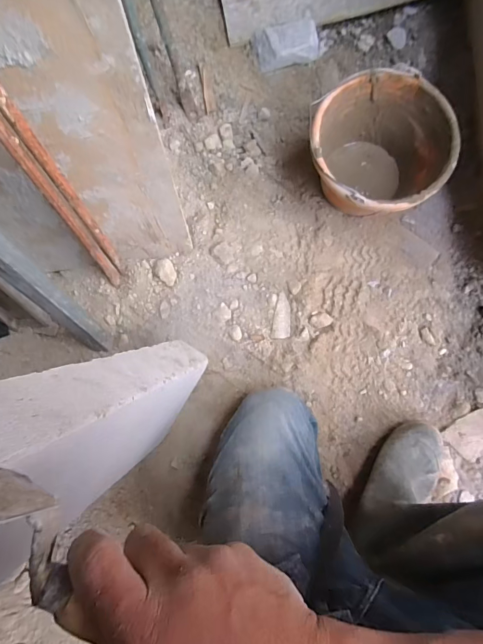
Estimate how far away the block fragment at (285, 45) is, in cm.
81.4
